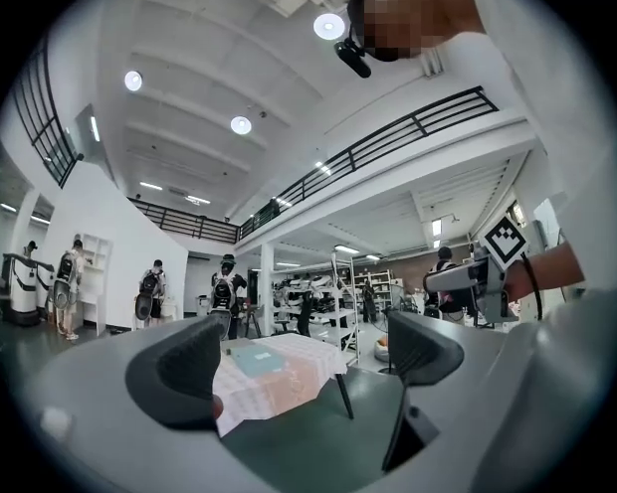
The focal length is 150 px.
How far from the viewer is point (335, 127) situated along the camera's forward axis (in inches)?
122.49

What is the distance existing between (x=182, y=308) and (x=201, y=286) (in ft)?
8.771

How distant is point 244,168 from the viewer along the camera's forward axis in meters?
5.932

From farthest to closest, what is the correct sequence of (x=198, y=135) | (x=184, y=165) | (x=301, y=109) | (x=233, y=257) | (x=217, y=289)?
(x=184, y=165) → (x=198, y=135) → (x=301, y=109) → (x=233, y=257) → (x=217, y=289)

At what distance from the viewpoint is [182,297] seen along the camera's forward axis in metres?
2.919

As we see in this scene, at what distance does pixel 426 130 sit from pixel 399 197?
1240 millimetres

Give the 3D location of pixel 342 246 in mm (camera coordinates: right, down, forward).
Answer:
(996, -12, 4295)

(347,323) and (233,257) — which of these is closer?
(233,257)

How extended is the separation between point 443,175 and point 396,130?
3.918 ft

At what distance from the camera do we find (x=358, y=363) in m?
2.339

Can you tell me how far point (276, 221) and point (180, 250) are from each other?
2570 millimetres

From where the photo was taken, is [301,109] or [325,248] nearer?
[301,109]

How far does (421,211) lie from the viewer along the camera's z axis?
8.197ft

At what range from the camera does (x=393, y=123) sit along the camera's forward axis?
5.957 feet

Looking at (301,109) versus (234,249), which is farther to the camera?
(234,249)

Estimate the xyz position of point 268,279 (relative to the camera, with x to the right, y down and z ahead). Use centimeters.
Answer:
(-101.0, 84.0, 366.3)

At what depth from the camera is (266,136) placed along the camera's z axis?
4.606m

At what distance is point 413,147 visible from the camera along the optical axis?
1457 millimetres

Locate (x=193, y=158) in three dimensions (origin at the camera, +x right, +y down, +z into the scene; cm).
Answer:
(-486.0, -368.9, 487.5)

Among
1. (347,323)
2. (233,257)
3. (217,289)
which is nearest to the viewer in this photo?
(217,289)

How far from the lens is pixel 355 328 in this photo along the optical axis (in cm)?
246.1

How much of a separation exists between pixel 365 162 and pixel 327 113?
95.81 inches

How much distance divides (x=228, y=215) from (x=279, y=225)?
6.174m
